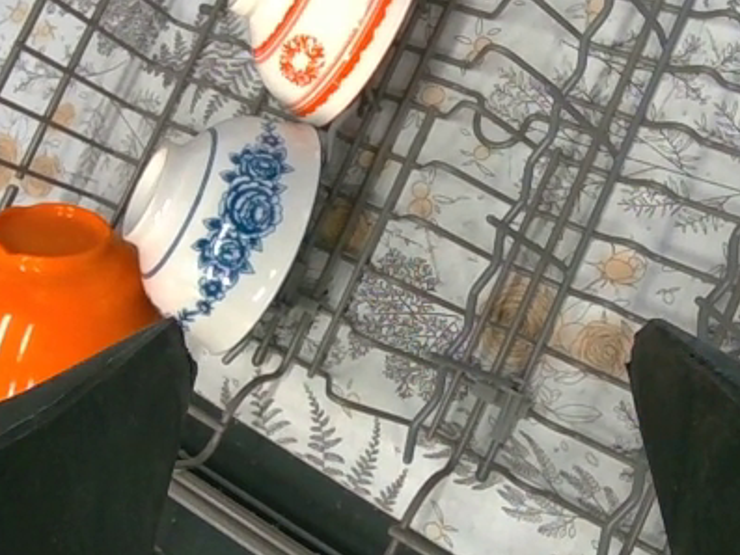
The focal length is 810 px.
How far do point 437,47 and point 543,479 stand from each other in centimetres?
22.4

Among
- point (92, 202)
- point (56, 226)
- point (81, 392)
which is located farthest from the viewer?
point (92, 202)

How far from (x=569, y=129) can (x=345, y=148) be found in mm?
120

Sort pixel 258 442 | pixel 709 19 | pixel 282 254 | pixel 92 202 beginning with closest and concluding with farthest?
pixel 282 254
pixel 709 19
pixel 258 442
pixel 92 202

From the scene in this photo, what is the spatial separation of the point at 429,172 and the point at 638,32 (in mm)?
123

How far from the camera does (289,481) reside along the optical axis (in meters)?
0.418

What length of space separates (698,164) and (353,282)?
17.5 centimetres

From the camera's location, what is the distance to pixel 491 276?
1.266 feet

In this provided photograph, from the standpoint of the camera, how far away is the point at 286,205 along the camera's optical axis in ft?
1.118

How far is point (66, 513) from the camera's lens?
10.1 cm

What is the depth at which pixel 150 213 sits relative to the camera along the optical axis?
34.8 cm

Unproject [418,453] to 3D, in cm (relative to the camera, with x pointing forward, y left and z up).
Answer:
(38.8, -2.4, -8.4)

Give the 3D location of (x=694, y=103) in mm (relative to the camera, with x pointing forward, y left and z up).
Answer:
(365, -151, 81)

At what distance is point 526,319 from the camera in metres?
0.377

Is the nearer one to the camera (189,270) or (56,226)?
(189,270)

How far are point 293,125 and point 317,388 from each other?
0.133 metres

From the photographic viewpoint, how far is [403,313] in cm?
40.3

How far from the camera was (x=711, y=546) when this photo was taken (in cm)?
11.0

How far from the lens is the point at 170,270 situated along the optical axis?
349 millimetres

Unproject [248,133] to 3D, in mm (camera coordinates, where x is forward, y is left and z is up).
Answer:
(358, 53, 64)

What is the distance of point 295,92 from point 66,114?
8.54 inches

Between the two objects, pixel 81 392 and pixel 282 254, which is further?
pixel 282 254
